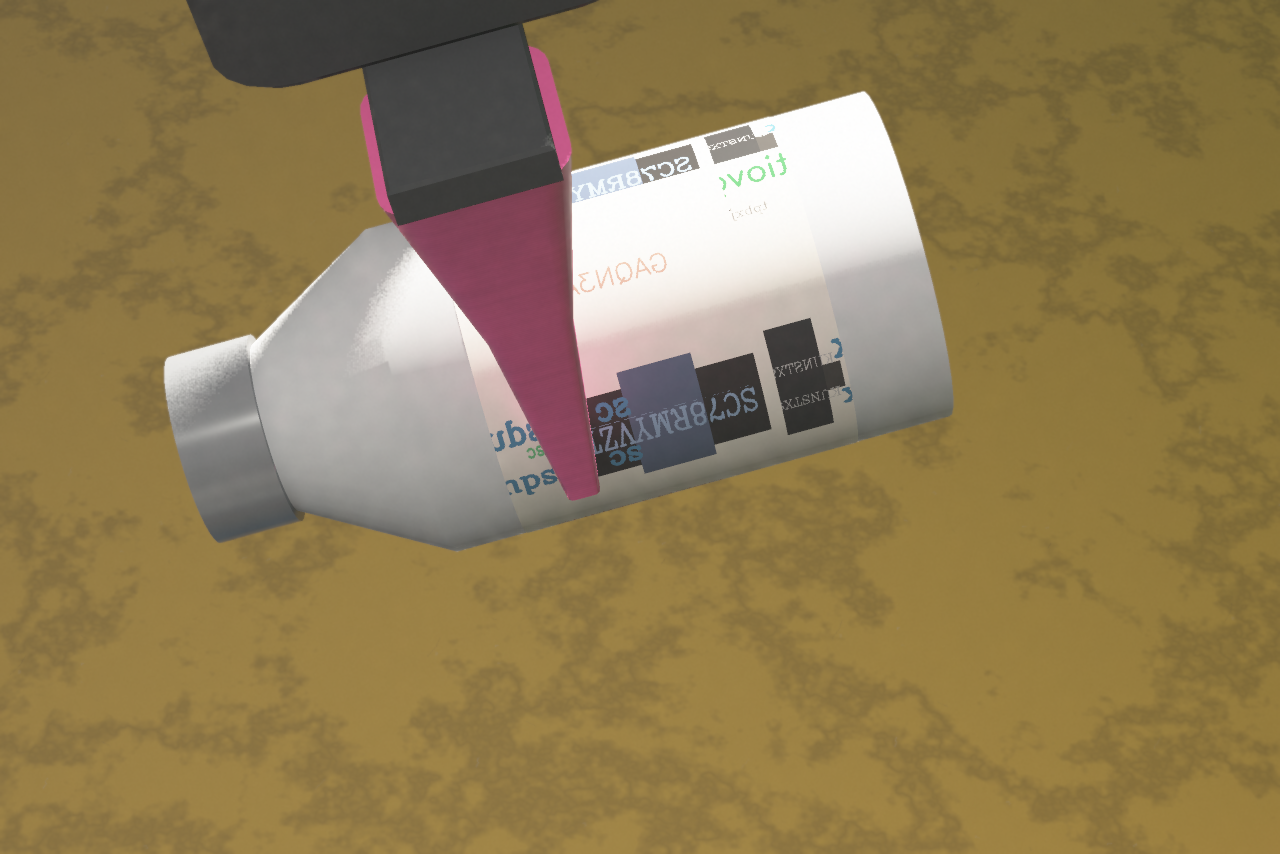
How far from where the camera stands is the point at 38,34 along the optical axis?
7.715ft

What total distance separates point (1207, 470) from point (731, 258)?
1707mm

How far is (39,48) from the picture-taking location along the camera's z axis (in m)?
2.337

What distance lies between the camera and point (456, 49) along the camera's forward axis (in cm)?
31.8

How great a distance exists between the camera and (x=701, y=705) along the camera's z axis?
184.4cm

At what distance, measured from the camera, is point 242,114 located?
89.95 inches

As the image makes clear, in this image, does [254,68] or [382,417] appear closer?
[254,68]

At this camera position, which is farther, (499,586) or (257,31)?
(499,586)

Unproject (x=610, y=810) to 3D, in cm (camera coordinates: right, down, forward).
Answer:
(-2.0, 26.1, 177.6)

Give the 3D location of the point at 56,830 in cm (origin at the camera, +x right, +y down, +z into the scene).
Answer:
(-39.0, 27.0, 174.4)

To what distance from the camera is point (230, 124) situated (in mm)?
2274

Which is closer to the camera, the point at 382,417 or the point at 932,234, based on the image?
the point at 382,417

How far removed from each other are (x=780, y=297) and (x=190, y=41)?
6.719 feet

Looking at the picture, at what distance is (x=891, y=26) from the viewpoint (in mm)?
2419

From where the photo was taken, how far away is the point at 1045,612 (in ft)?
6.299

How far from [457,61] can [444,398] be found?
0.246 feet
